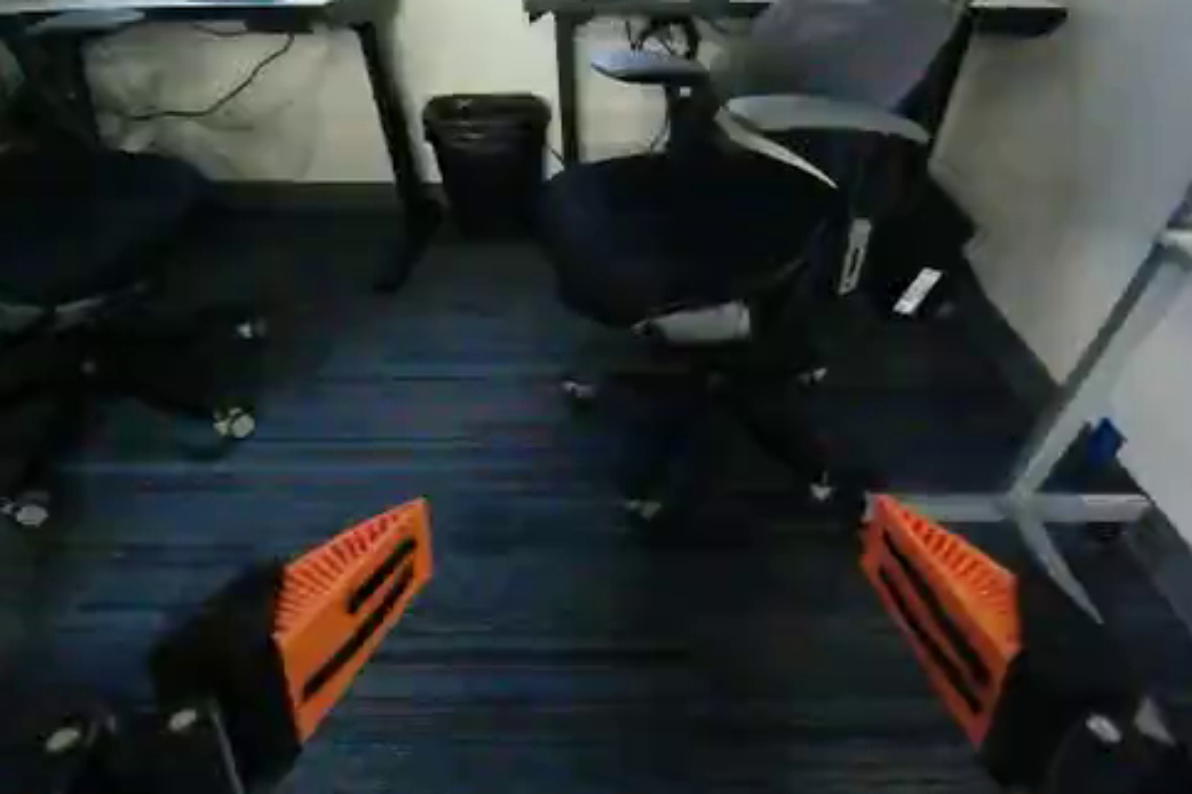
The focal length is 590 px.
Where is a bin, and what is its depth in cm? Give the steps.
Pixel: (488, 134)
Opposite edges: (487, 95), (487, 236)
Apparent span = 236 - 95 = 141 px
Physical span ≈ 43.6 cm
Distance = focal length * physical span / apparent span = 590 * 43.6 / 141 = 182.4 cm
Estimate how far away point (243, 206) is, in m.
2.108
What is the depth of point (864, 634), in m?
1.001
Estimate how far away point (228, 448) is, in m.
1.282
